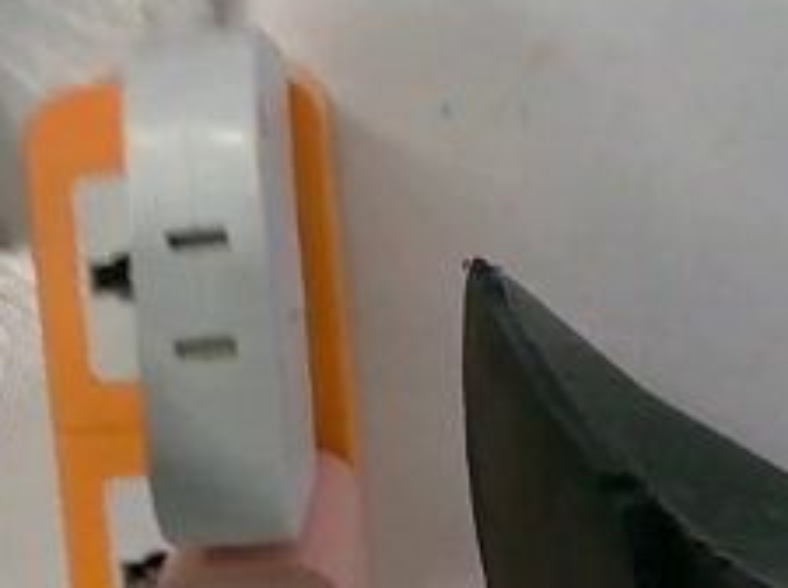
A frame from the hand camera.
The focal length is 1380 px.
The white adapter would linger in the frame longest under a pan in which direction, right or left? left
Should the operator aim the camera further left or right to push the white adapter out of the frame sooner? right
